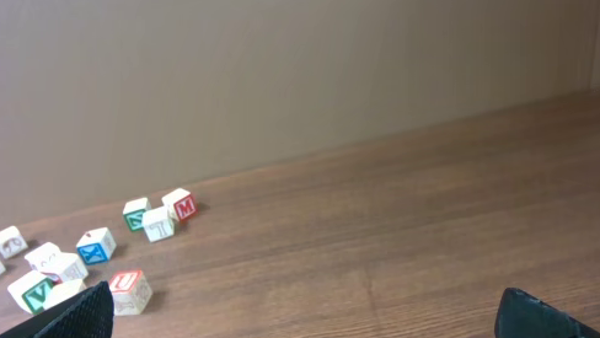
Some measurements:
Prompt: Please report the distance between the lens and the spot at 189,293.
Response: Approximately 40.5 centimetres

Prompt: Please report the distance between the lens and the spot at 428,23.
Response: Approximately 56.6 centimetres

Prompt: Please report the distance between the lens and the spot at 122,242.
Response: Approximately 52.2 centimetres

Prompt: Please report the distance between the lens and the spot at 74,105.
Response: Approximately 57.6 centimetres

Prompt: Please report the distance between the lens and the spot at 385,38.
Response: Approximately 57.0 centimetres

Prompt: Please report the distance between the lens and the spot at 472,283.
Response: Approximately 33.7 centimetres

